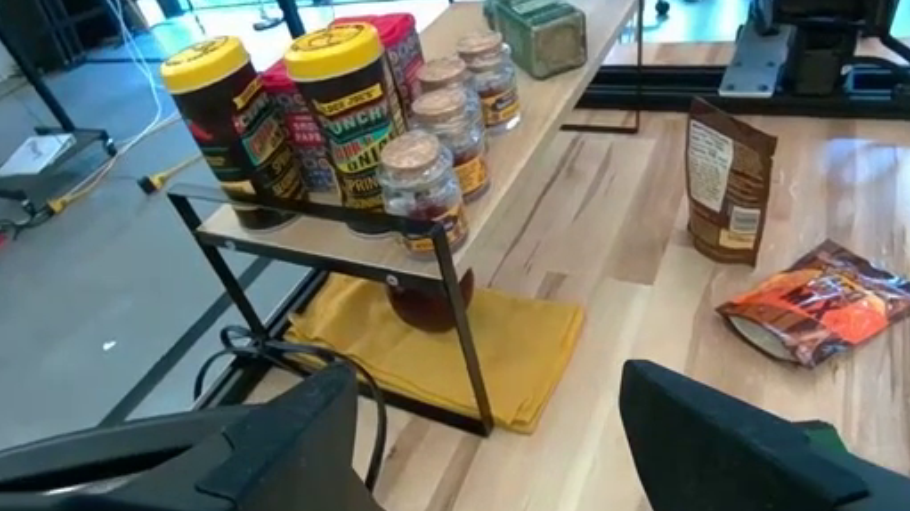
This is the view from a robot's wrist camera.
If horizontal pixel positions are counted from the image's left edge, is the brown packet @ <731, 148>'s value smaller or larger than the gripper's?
larger
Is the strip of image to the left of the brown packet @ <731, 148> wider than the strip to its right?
yes
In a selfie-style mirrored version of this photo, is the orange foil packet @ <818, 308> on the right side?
no
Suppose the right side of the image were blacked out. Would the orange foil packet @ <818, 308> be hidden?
yes
